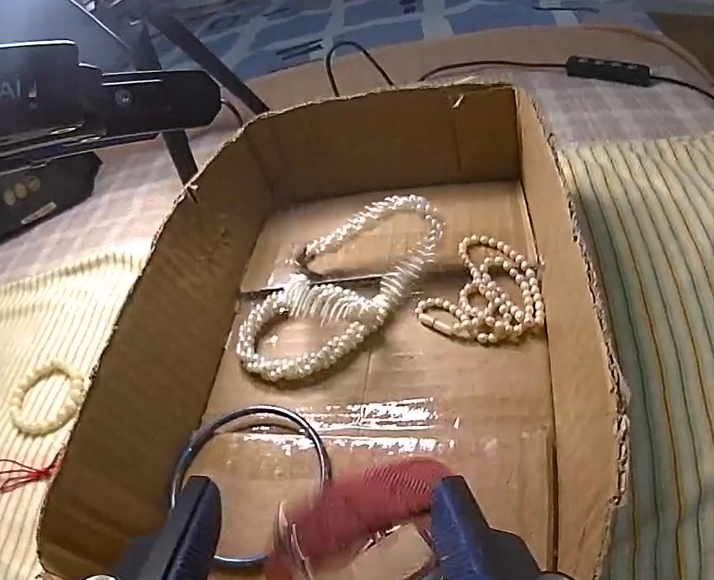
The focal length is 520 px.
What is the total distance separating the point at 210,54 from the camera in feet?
1.275

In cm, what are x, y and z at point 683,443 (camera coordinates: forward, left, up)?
(16.1, -12.5, -5.3)

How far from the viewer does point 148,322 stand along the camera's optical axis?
0.212m

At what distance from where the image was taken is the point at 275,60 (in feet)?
2.016

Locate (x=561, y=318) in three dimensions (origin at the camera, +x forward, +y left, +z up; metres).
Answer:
(0.184, -0.077, -0.009)

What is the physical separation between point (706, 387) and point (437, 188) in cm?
18.2

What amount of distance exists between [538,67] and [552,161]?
254 mm

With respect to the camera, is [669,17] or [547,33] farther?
[669,17]

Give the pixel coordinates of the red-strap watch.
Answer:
[361,536]

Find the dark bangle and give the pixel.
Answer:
[252, 484]

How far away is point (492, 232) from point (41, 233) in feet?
1.393

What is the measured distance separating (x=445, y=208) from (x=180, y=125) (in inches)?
6.66

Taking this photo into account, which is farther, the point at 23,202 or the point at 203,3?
the point at 203,3

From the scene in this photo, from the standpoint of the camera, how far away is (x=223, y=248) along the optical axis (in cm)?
27.4

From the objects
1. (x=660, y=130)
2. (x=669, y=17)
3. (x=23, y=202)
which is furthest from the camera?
(x=669, y=17)

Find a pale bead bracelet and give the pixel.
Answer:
(48, 389)

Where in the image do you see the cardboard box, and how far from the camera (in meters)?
(577, 266), 0.163 meters

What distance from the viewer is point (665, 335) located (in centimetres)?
19.3

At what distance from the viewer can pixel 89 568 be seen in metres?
0.145

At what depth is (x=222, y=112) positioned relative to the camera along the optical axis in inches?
19.36

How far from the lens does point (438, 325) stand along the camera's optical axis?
225mm
